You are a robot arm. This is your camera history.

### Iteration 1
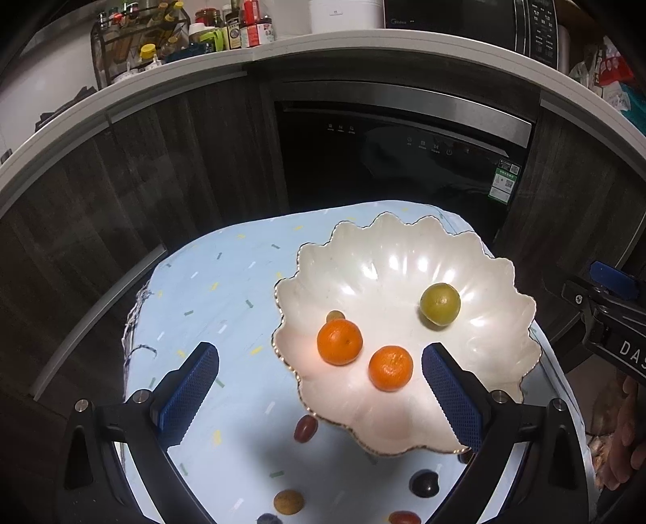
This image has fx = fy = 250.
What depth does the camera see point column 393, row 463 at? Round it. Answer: 17 centimeters
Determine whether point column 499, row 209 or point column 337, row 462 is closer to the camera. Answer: point column 337, row 462

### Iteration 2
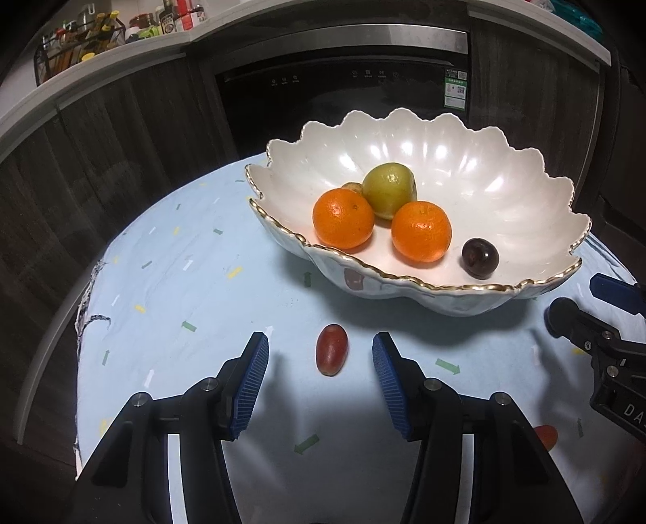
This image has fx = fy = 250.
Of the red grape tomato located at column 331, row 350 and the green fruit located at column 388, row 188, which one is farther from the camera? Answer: the green fruit
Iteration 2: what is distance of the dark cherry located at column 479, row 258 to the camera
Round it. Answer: 14 centimeters
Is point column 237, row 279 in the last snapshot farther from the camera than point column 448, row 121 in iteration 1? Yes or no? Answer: no
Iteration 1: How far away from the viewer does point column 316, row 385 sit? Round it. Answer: 20 centimeters
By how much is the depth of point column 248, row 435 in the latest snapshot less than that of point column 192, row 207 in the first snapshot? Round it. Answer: 42 centimeters
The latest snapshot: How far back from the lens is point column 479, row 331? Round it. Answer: 13 centimeters
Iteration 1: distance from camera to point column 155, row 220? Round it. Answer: 46 centimeters
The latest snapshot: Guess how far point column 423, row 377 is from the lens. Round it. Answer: 8 centimeters
